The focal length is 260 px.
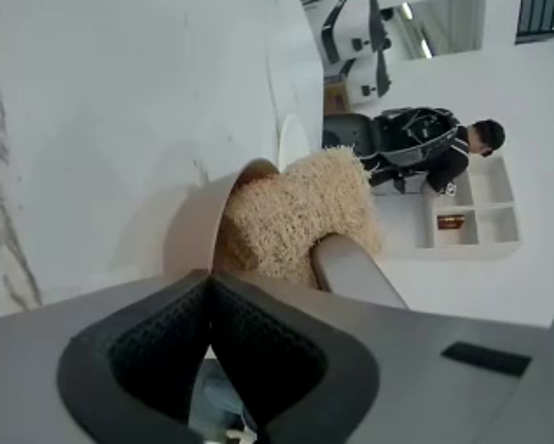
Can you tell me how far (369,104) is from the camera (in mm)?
2584

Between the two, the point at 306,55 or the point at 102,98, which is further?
the point at 306,55

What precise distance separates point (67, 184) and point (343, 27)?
7.202 ft

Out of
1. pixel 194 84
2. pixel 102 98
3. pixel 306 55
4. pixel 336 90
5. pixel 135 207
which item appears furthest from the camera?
pixel 336 90

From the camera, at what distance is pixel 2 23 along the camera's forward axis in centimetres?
4.4

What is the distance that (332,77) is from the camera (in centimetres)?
209.3

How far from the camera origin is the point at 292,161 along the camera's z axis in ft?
1.230

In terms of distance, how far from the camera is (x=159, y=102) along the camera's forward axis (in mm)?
132

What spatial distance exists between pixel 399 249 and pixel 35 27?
231.4 centimetres

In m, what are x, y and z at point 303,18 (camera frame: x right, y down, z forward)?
(0.086, -0.453, 0.497)

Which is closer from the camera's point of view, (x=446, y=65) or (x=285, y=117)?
(x=285, y=117)

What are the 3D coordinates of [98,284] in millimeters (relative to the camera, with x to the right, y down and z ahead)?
(-80, 34, 109)

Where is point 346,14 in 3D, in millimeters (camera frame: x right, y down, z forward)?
(613, -1464, 1596)

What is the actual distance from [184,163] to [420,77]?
3.272 metres

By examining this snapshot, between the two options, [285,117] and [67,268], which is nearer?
[67,268]

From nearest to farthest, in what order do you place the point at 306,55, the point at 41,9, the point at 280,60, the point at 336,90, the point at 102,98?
the point at 41,9 → the point at 102,98 → the point at 280,60 → the point at 306,55 → the point at 336,90

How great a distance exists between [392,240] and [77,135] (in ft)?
7.531

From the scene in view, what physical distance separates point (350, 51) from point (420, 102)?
1033 mm

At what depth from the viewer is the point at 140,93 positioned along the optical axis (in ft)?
0.385

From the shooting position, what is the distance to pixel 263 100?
0.281m

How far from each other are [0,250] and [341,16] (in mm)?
2237

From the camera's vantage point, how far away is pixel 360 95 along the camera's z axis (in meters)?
2.455

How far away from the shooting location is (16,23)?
0.048 meters
